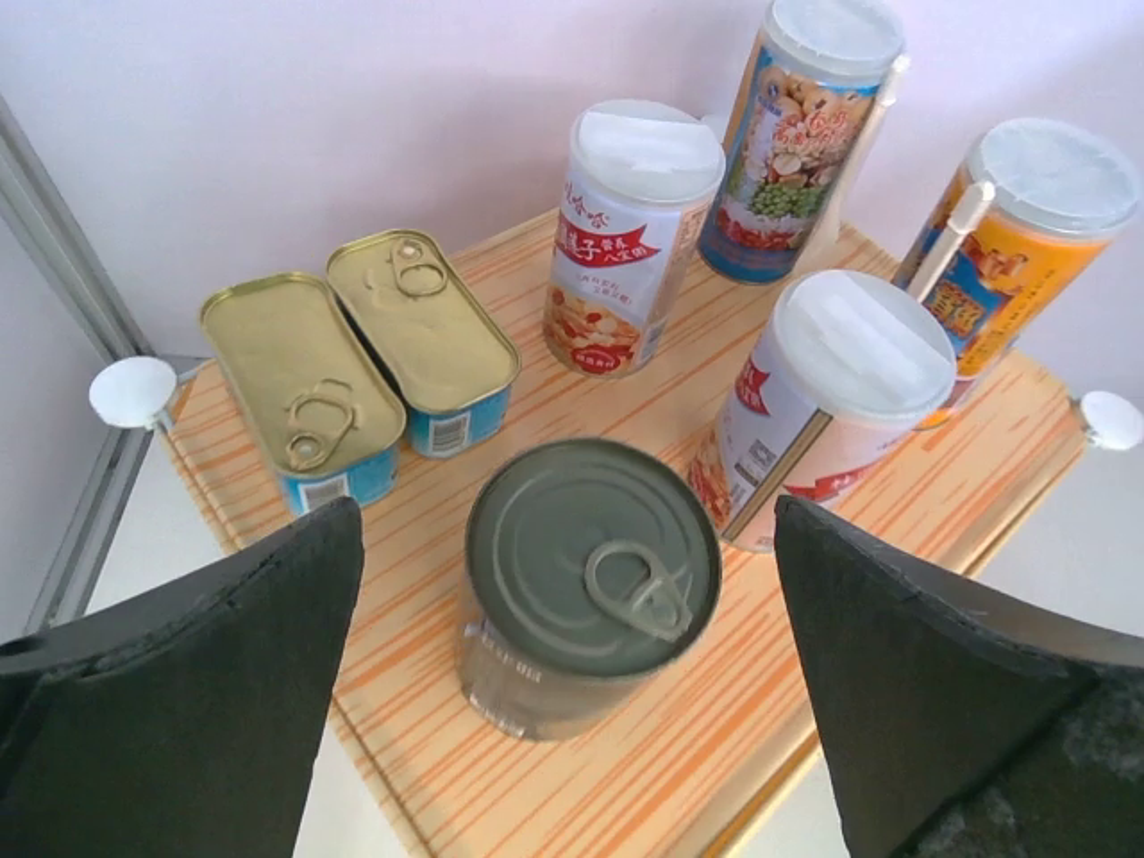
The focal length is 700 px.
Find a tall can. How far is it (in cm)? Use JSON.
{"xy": [646, 161], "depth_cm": 28.0}
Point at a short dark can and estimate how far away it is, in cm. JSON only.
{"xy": [594, 563], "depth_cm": 19.5}
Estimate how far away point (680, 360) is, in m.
0.384
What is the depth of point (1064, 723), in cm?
6.2
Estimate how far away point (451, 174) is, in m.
0.537
